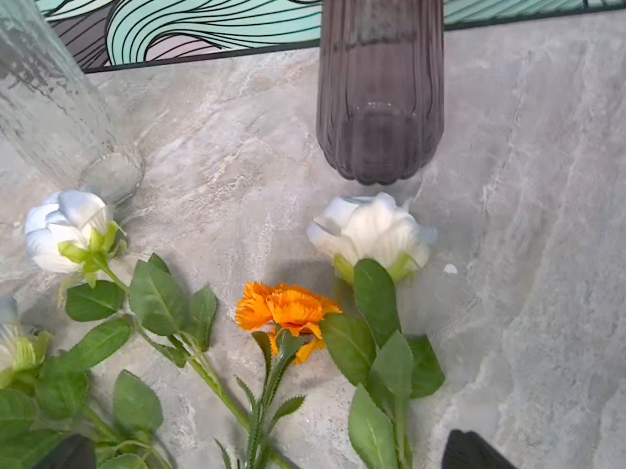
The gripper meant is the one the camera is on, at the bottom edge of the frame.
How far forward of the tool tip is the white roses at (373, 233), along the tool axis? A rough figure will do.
0.16 m ahead.
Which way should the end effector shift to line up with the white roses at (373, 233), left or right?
I'd say right.
